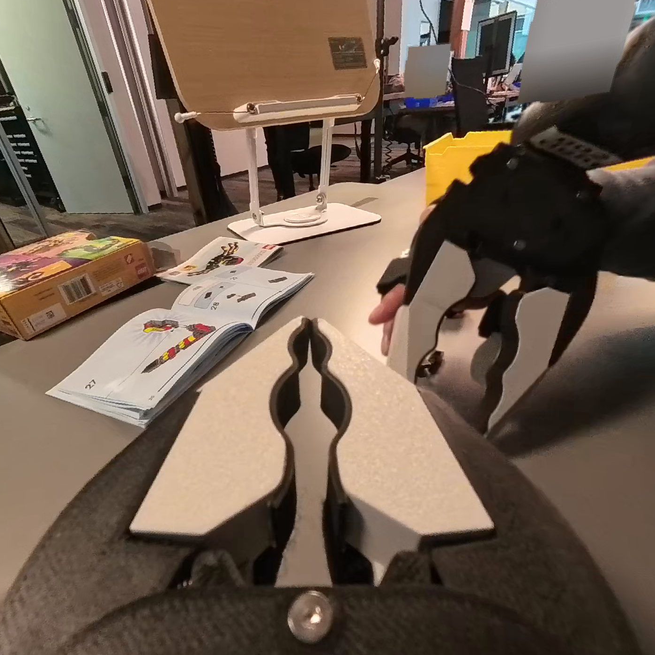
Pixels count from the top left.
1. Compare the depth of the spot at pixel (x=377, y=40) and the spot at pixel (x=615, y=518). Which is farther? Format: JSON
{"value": "spot at pixel (x=377, y=40)"}
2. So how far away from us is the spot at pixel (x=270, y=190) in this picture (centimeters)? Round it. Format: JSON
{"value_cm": 446}
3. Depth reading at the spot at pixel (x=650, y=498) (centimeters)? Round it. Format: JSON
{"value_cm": 19}
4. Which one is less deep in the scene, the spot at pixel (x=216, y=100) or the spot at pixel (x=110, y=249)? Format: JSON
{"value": "spot at pixel (x=110, y=249)"}
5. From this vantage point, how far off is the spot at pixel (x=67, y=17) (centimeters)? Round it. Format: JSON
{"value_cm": 331}
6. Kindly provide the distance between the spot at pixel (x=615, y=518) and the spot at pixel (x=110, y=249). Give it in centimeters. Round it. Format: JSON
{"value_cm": 48}
